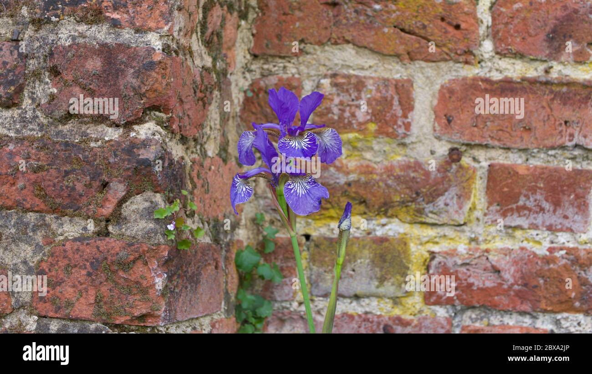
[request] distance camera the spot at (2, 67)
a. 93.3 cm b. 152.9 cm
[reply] a. 93.3 cm
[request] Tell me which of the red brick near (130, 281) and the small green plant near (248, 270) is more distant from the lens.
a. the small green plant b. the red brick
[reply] a. the small green plant
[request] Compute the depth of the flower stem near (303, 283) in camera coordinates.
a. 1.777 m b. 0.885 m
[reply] b. 0.885 m
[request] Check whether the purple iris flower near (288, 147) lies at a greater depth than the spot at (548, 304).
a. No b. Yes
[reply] a. No
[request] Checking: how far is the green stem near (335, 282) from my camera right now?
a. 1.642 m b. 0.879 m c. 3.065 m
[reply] b. 0.879 m
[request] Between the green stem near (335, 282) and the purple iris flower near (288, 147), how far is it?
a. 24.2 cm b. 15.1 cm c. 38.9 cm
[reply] b. 15.1 cm
